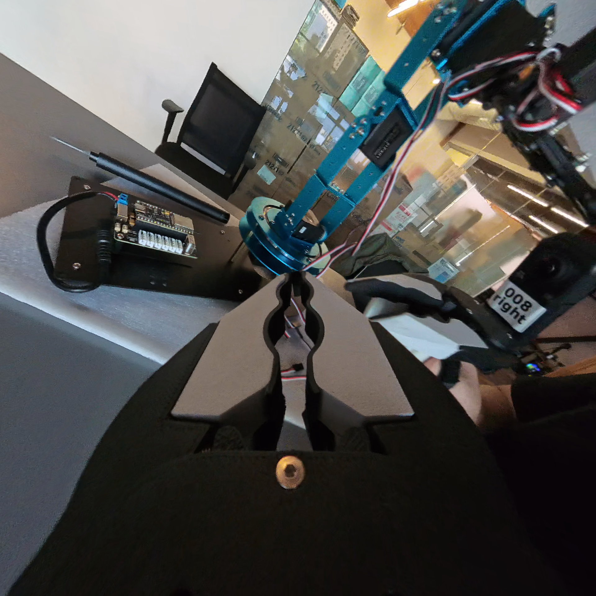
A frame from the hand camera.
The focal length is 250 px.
ok so the black baseplate located at column 145, row 271 and the spot at pixel column 111, row 121, which one is further away from the camera in this shot
Return JSON.
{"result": "spot at pixel column 111, row 121"}
I need to know which is nearer the camera, the circuit board located at column 155, row 232 or the black screwdriver located at column 161, row 187. Return JSON.
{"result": "circuit board"}
Depth reading at the white foam sheet located at column 97, row 309 in centimetres? Return JSON.
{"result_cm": 19}
Find the depth of the spot at pixel column 375, row 286. (Unit: centimetres) Return JSON.
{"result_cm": 18}
Between the spot at pixel column 308, row 29 and the spot at pixel column 412, row 428, what's closest to the camera? Return JSON.
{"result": "spot at pixel column 412, row 428"}
distance from camera to the spot at pixel column 294, row 229 in centimetres? Return JSON.
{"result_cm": 28}
